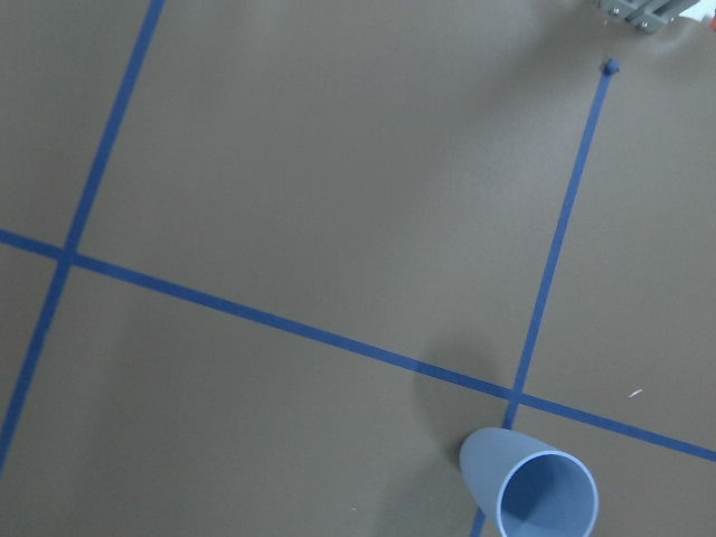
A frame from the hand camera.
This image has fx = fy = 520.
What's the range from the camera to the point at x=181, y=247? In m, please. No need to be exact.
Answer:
0.43
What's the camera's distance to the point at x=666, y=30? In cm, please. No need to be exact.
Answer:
51
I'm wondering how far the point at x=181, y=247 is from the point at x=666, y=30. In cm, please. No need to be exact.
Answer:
50
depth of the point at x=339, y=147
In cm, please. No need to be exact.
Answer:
45
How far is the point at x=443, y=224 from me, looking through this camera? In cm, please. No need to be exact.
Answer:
47
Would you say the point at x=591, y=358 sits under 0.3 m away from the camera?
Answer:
no
